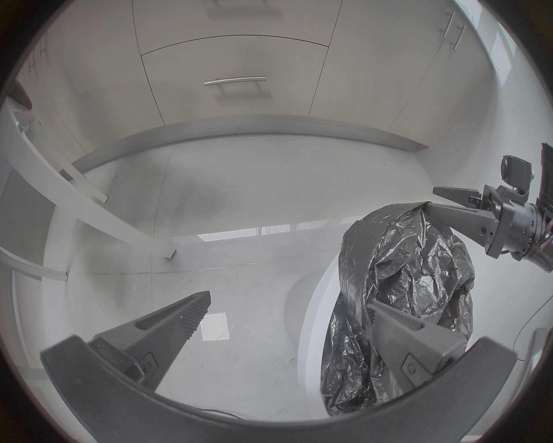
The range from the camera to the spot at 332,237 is 0.38 m.
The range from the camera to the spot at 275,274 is 0.32 m.
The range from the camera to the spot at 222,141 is 0.48 m.
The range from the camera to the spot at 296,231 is 0.37 m.
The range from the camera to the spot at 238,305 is 0.29 m.
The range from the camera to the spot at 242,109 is 0.37 m.
